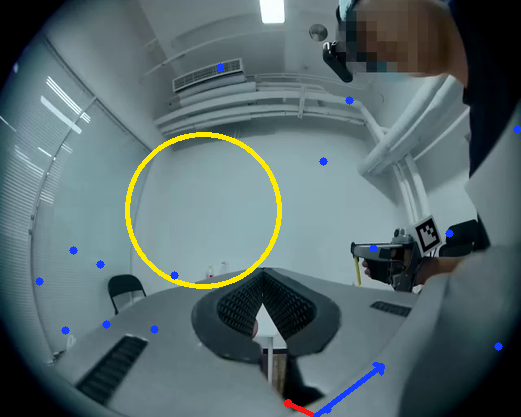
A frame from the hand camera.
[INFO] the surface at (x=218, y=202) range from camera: 1.4 meters
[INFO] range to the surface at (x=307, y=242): 1.1 meters
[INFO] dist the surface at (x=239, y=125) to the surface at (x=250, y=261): 2.0 meters
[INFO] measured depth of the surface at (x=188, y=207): 1.4 meters
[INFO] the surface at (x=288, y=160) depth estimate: 1.4 meters
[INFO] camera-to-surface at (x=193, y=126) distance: 1.4 meters
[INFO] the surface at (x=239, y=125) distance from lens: 1.8 meters
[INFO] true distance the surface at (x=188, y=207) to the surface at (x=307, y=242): 1.4 meters
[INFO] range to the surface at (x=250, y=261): 1.1 meters
